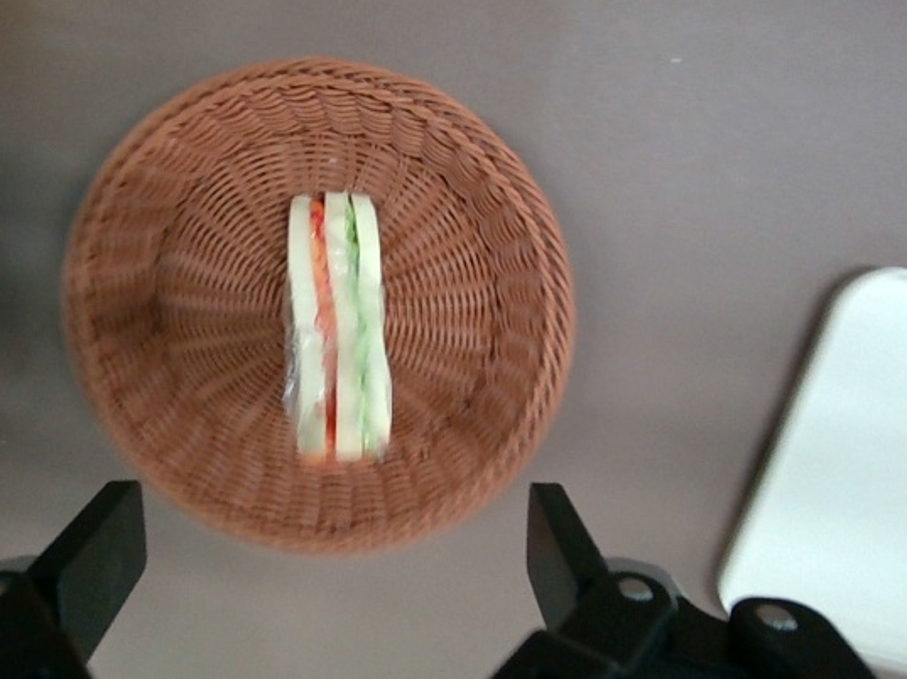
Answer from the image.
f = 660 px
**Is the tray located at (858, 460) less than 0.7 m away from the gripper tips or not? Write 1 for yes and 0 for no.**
1

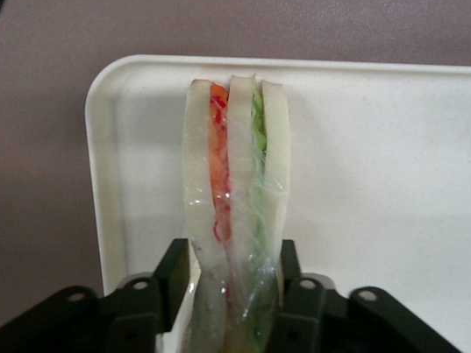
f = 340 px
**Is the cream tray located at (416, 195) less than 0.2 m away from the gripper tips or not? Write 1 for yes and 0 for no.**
1

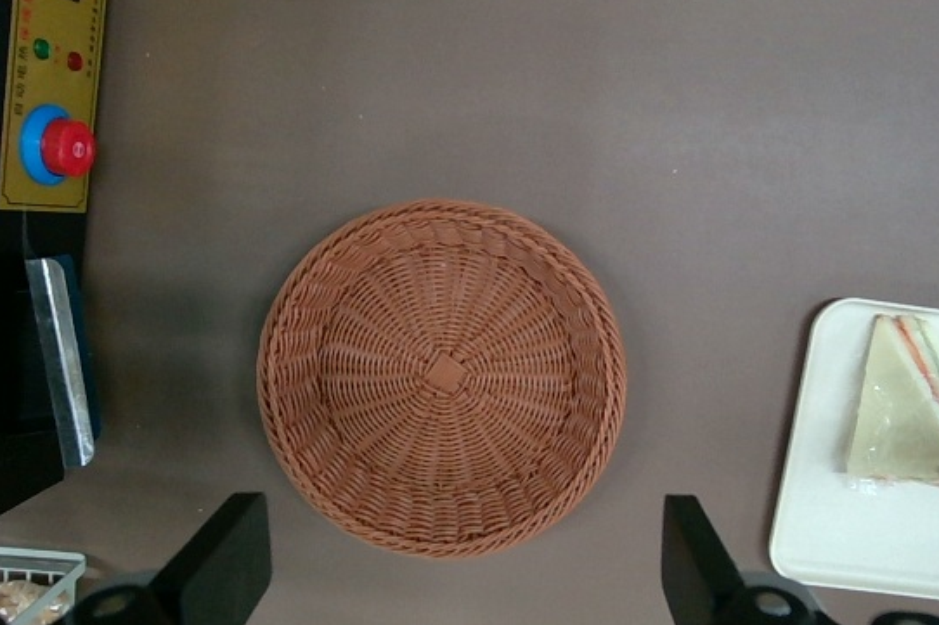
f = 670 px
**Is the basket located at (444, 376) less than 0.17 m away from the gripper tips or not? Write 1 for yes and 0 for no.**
0

